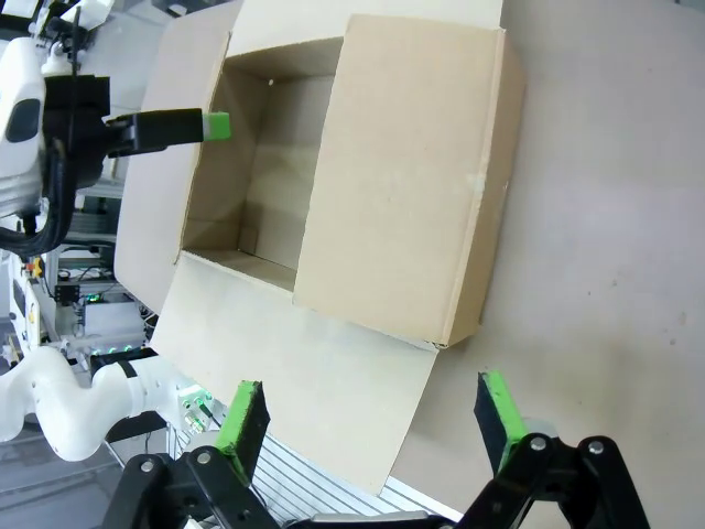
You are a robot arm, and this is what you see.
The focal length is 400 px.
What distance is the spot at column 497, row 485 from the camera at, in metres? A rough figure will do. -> 0.08 meters
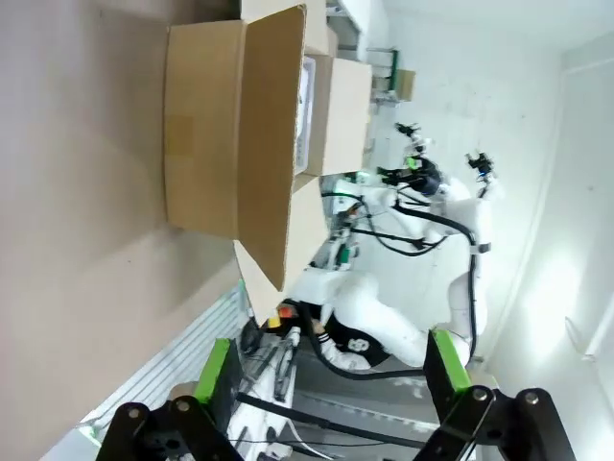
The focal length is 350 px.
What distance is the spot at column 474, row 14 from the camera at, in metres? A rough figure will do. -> 2.18 meters
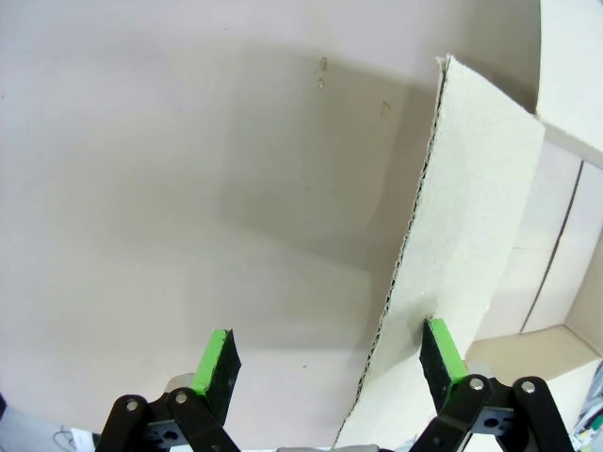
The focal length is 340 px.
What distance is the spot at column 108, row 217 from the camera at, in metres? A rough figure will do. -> 0.22 meters
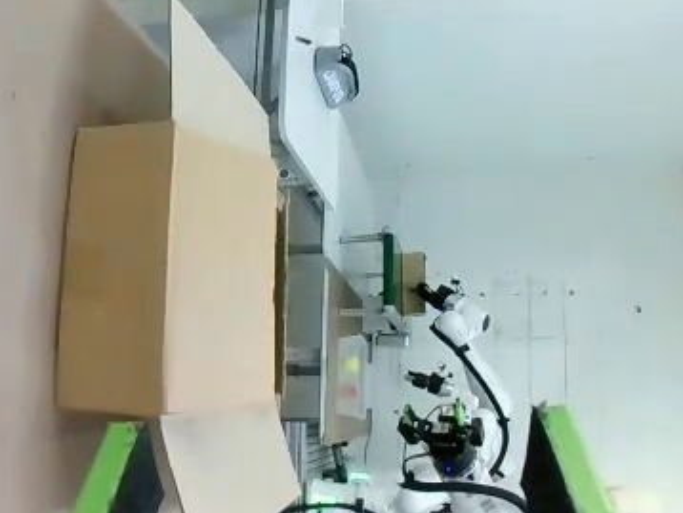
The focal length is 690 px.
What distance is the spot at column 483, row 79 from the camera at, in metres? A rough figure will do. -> 2.78 meters
